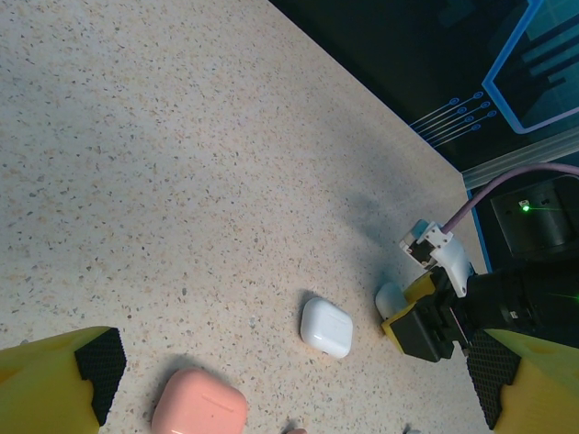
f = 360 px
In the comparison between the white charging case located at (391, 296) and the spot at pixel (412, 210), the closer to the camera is the white charging case located at (391, 296).
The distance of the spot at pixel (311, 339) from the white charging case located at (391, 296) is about 14.9 cm.
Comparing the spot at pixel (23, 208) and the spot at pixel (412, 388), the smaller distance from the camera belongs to the spot at pixel (23, 208).
